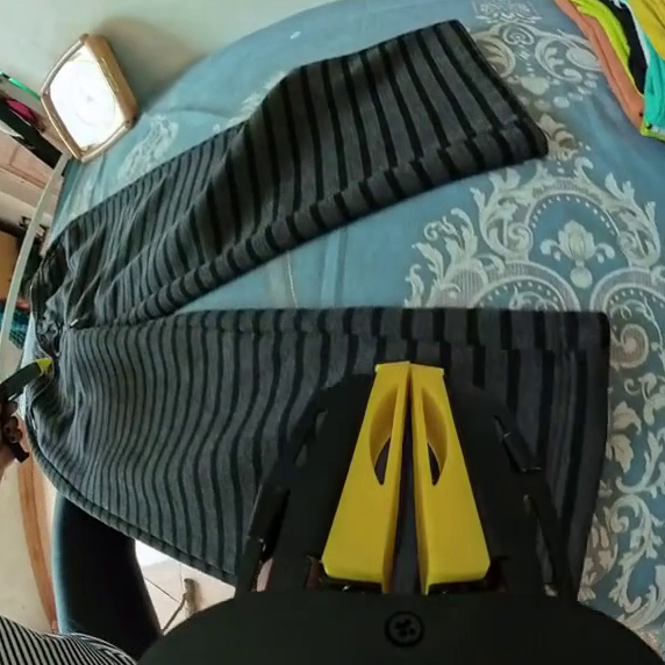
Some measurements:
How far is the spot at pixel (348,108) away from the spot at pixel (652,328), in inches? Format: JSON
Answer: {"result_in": 15.4}
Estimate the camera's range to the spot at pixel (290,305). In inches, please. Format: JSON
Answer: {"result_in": 12.6}
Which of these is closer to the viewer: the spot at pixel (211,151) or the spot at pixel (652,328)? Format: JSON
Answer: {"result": "spot at pixel (652,328)"}
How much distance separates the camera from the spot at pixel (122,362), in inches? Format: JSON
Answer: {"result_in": 16.0}
